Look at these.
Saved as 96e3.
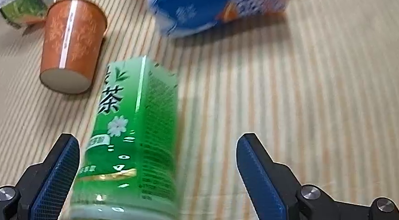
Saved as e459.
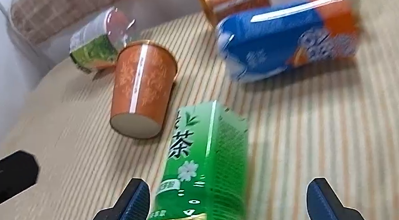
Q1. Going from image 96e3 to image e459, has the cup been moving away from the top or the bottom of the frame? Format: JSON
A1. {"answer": "the top"}

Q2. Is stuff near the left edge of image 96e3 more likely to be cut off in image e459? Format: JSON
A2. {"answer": "no"}

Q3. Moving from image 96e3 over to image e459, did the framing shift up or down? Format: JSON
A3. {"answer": "up"}

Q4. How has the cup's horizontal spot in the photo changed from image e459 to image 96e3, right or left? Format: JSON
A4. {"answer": "left"}

